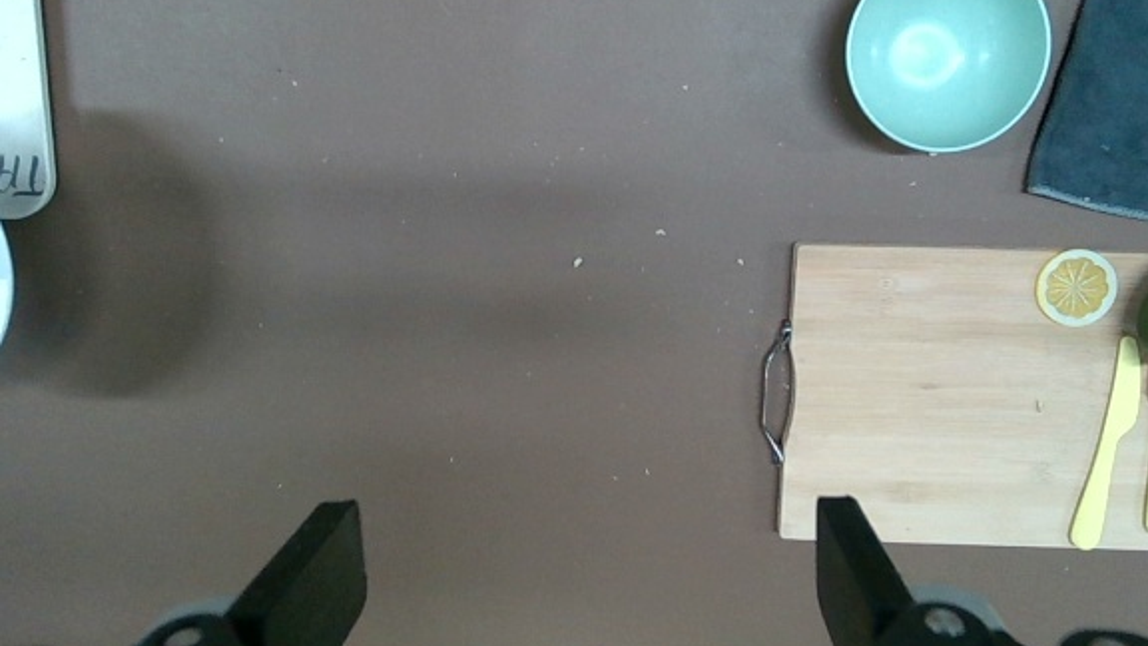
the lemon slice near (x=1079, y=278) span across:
6 cm
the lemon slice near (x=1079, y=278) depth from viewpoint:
56 cm
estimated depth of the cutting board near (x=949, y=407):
59 cm
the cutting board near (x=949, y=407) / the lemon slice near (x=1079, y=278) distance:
13 cm
